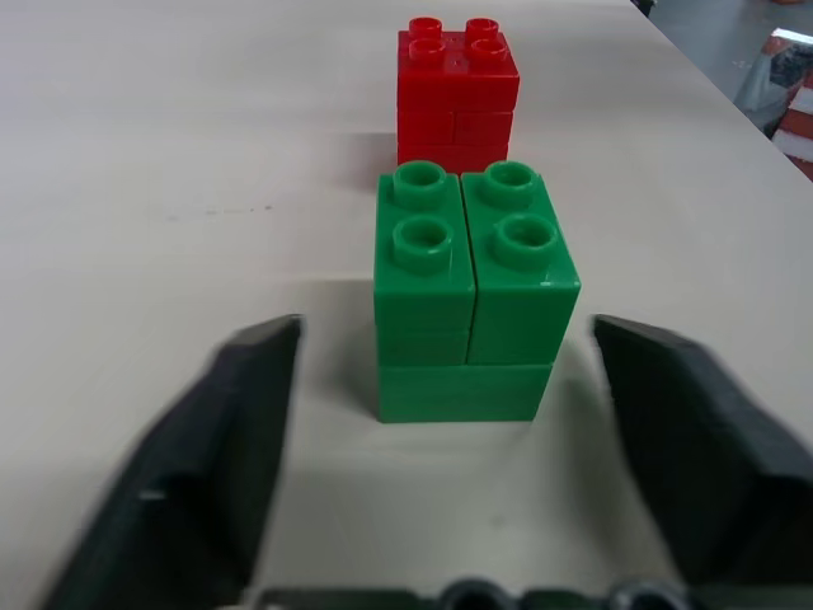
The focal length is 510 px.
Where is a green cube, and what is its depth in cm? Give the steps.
Location: (529, 285)
Endpoints: (474, 264), (570, 261)
Span in the image = √((570 − 474)² + (264 − 261)²) = 96 px
True span ≈ 1.5 cm
Distance from the camera = focal length × true span / span in the image = 510 × 1.5 / 96 = 8.0 cm
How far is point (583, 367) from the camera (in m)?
0.104
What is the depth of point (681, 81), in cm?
20.8
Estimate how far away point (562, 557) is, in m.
0.079
